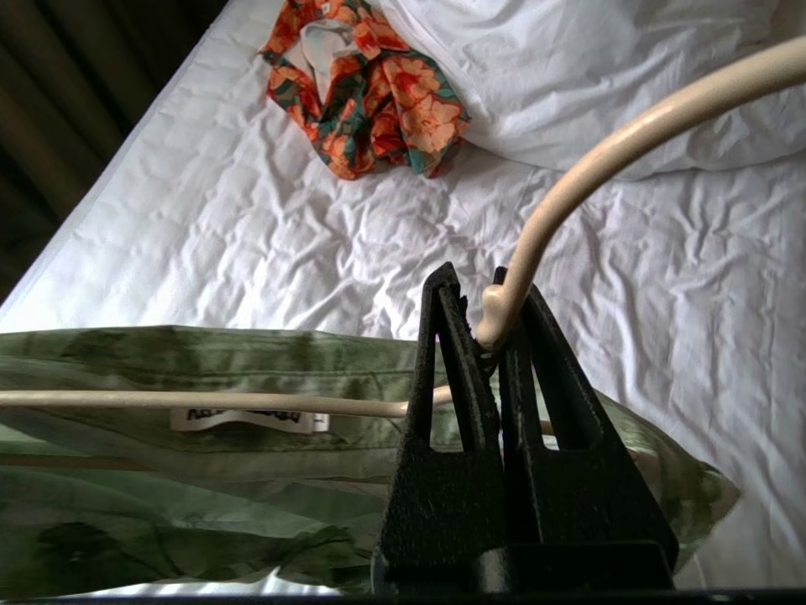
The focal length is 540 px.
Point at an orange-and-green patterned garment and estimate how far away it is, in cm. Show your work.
Position in the image: (364, 93)
Endpoints: (305, 134), (409, 46)
Span in the image = sqrt((409 - 305)**2 + (134 - 46)**2) = 136 px
Physical span ~ 22.5 cm
Depth = focal length * physical span / span in the image = 540 * 22.5 / 136 = 89.3 cm
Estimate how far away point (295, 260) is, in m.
0.822
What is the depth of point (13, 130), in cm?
130.5
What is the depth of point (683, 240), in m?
0.834
